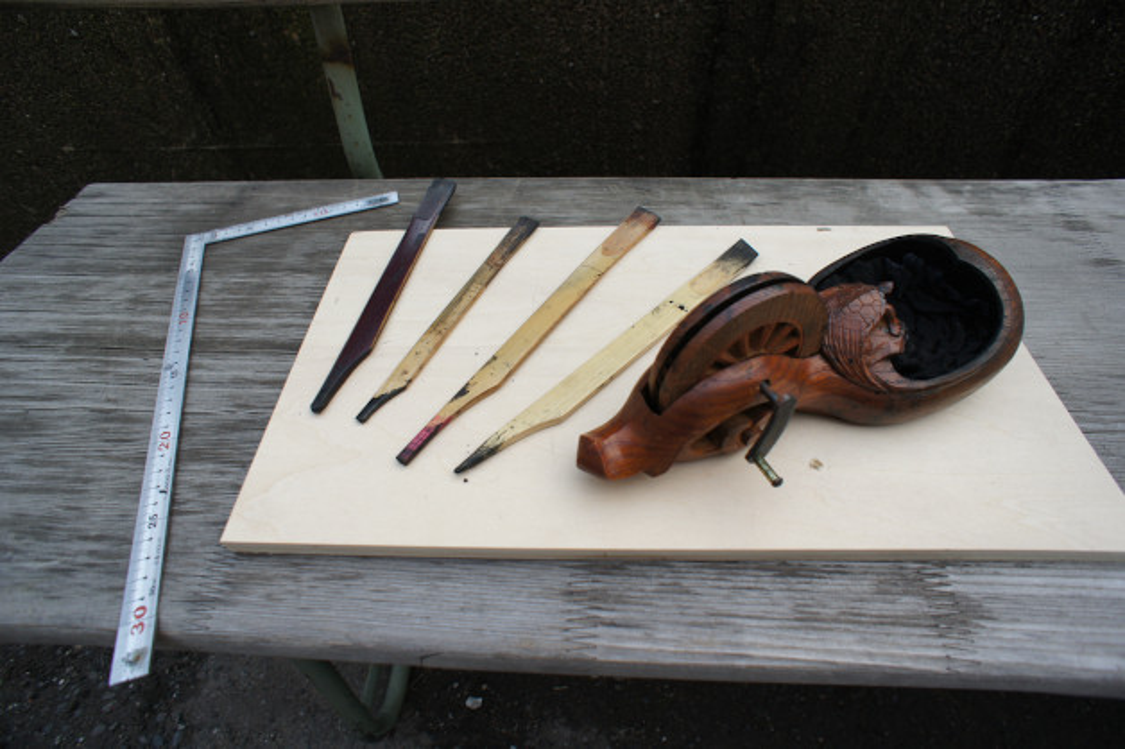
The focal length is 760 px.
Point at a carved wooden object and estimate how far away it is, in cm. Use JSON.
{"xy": [815, 353], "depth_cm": 42.8}
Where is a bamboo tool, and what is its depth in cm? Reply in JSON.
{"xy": [615, 355], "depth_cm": 50.0}
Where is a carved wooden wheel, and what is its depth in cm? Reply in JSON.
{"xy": [737, 332], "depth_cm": 37.6}
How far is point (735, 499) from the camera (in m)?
0.430
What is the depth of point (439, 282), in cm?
57.4
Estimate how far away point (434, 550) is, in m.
0.420
